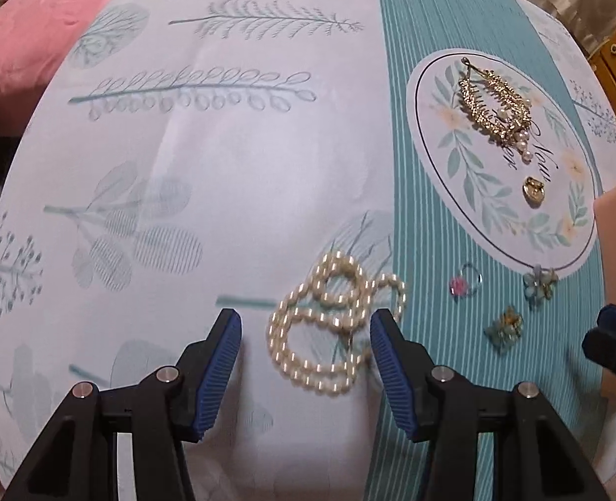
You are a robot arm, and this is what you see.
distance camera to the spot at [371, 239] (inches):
6.2
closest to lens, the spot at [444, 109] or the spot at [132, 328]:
spot at [132, 328]
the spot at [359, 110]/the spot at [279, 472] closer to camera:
spot at [279, 472]
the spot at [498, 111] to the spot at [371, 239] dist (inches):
6.1
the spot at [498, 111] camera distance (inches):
7.3
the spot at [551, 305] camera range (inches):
6.1
